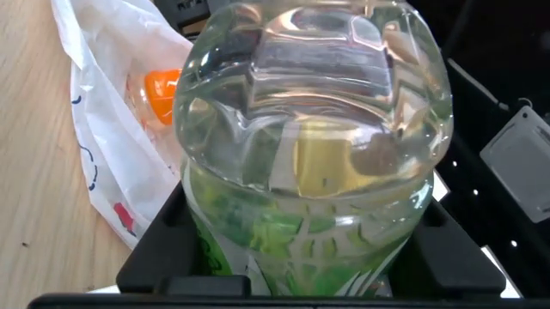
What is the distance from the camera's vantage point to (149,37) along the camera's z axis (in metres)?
0.301

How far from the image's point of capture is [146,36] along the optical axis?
0.297 m

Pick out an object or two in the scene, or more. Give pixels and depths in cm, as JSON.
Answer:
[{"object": "bag", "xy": [94, 147], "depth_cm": 18.2}]

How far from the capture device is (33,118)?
167mm

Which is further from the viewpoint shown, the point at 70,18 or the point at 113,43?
the point at 113,43

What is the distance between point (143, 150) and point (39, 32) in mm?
108

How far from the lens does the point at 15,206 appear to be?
13.7cm

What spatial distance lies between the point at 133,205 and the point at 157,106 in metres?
0.157

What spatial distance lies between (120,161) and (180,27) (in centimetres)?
64.2

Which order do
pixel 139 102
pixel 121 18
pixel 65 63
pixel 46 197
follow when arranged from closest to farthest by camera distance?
pixel 46 197
pixel 65 63
pixel 121 18
pixel 139 102

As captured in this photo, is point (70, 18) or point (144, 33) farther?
point (144, 33)

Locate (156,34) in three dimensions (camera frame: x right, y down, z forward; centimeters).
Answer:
(-13.0, -13.1, 30.8)

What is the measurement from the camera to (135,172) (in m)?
0.204

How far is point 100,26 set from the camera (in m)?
0.249

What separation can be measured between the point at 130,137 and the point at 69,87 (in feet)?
0.206

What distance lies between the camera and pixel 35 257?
0.138m

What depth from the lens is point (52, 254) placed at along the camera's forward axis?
14.8 cm

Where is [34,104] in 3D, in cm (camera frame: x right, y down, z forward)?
(-14.6, -3.0, 17.0)
